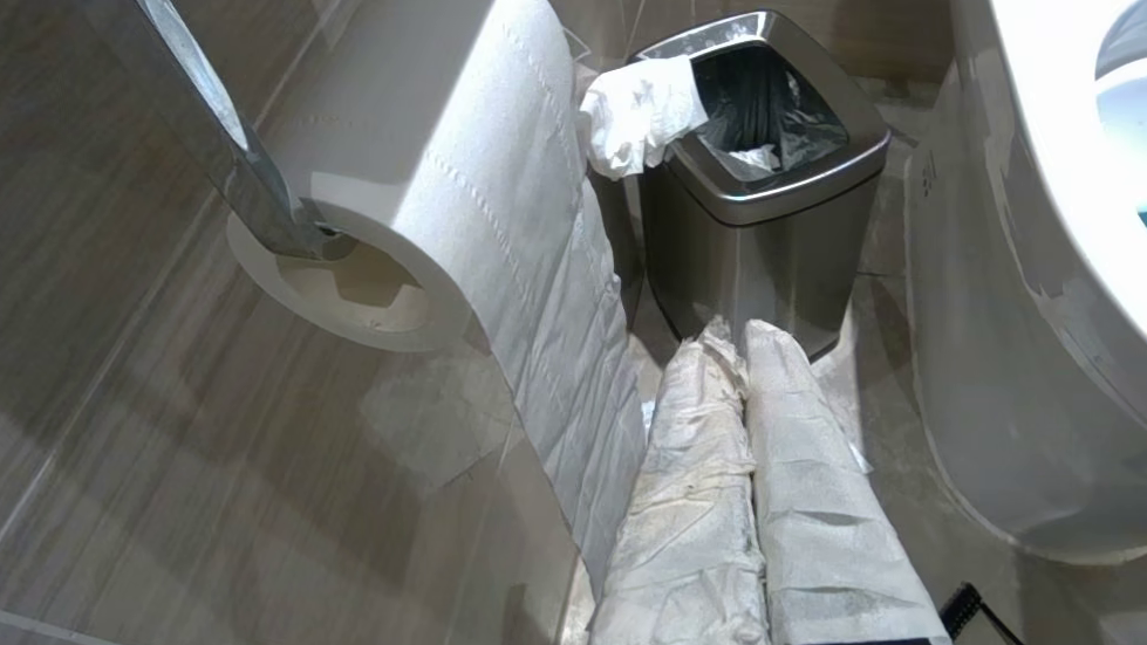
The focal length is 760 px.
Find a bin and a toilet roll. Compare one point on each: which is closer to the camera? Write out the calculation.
Bin: at (757, 227), depth ≈ 65.1 cm
Toilet roll: at (418, 130), depth ≈ 19.0 cm
Compare the depths: 19.0 < 65.1
Answer: toilet roll
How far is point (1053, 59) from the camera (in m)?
0.489
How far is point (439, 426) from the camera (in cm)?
43.4
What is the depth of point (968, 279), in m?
0.715
